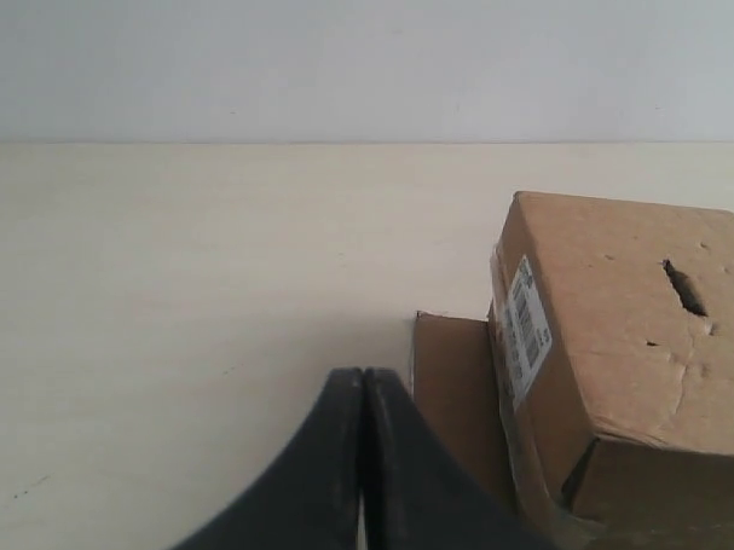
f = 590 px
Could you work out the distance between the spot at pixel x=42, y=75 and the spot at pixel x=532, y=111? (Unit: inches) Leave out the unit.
20.3
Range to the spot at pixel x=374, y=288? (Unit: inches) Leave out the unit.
17.8
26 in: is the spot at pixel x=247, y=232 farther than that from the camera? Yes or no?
no
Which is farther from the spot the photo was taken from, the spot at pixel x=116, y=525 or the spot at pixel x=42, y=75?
spot at pixel x=42, y=75
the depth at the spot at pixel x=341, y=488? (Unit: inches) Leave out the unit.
3.0
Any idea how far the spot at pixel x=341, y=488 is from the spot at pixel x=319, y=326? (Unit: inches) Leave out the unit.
13.4
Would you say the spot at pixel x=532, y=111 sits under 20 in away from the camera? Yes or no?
no
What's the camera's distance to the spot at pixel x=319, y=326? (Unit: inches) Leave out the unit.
16.3
